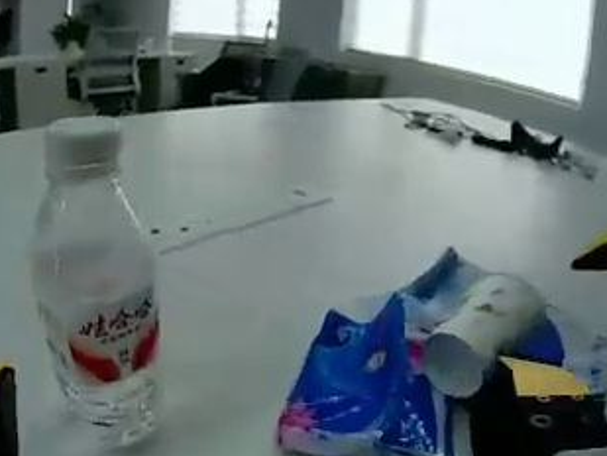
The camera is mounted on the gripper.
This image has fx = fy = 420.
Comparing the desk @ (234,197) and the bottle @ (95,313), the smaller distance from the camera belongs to the bottle.
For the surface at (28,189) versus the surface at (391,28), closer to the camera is the surface at (28,189).
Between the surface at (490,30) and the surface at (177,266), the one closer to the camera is the surface at (177,266).
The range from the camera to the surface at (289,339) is 12.4 in.
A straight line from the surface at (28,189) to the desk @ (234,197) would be 11.5 in long.
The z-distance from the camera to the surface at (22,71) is 87.3 in.
